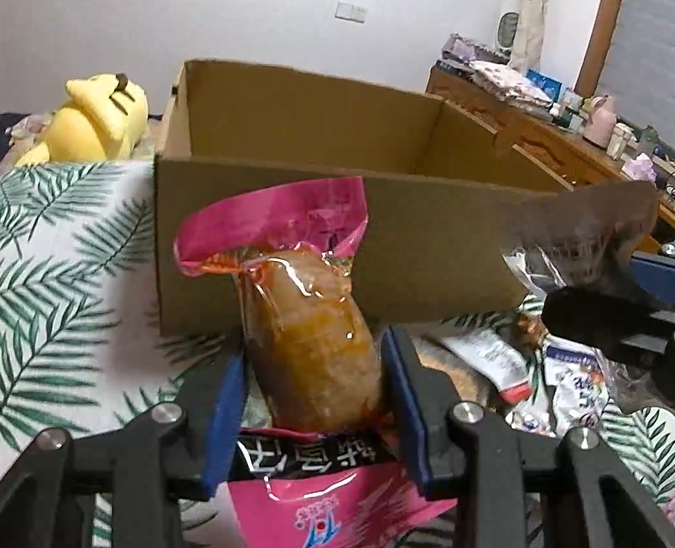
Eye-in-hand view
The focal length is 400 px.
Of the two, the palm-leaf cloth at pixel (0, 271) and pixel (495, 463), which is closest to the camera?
Between the palm-leaf cloth at pixel (0, 271) and pixel (495, 463), the one more in the foreground is pixel (495, 463).

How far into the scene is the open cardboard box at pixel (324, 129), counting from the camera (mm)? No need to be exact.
Judging by eye, the open cardboard box at pixel (324, 129) is 414 millimeters from the camera.

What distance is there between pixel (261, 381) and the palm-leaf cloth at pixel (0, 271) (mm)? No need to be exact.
A string stretched from pixel (261, 381) to the palm-leaf cloth at pixel (0, 271) would measure 261 millimeters.

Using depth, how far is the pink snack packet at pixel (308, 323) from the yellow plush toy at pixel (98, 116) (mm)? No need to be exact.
Measured in 3D, the distance from the pink snack packet at pixel (308, 323) to the yellow plush toy at pixel (98, 116) is 866 millimeters.

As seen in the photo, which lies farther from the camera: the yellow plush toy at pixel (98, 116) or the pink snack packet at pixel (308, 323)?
Between the yellow plush toy at pixel (98, 116) and the pink snack packet at pixel (308, 323), the object deeper in the scene is the yellow plush toy.

